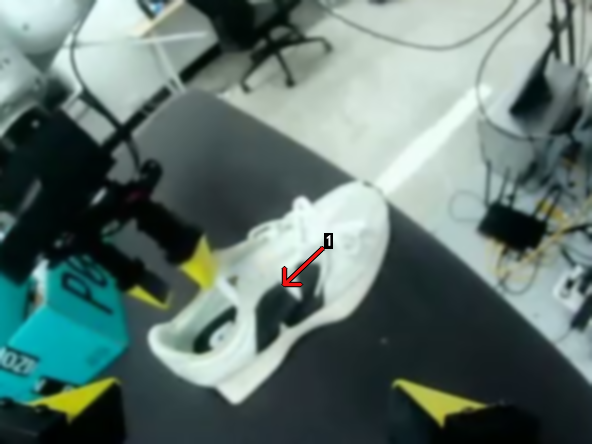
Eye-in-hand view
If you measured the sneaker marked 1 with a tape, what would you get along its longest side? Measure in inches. 11.2 inches
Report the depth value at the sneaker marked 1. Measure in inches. 14.3 inches
